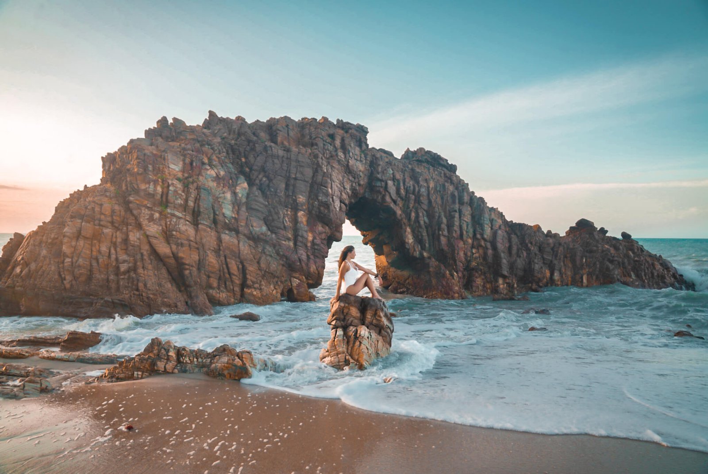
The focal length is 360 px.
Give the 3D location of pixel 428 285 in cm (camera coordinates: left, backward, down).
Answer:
(-706, -3444, 454)

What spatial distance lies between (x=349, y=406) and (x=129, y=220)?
1981 cm

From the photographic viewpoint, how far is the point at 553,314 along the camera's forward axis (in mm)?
22312

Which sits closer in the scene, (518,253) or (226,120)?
(226,120)

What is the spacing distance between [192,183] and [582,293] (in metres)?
32.6

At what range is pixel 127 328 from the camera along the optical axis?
53.9ft

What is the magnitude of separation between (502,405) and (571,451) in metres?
1.77

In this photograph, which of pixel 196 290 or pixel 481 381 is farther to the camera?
pixel 196 290

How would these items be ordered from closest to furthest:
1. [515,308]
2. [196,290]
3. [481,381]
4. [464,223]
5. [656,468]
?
[656,468] → [481,381] → [196,290] → [515,308] → [464,223]

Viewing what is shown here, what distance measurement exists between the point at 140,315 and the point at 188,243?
4.91 meters

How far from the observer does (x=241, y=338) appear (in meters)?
14.0

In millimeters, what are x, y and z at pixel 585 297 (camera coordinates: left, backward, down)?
(-18634, -29328, 4904)

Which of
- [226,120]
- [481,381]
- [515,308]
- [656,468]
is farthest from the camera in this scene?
[226,120]

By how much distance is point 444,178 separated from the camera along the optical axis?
3791 centimetres

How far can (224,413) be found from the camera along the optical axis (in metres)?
6.26

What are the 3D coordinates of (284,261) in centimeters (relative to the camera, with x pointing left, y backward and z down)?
(502, -2622, 177)

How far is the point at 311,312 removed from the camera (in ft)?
72.7

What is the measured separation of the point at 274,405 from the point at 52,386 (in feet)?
15.8

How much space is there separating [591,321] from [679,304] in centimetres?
842

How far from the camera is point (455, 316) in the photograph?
22094mm

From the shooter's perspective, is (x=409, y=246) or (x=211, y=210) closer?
(x=211, y=210)

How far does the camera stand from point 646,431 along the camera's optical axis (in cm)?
593

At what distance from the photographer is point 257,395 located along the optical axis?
7.37 metres
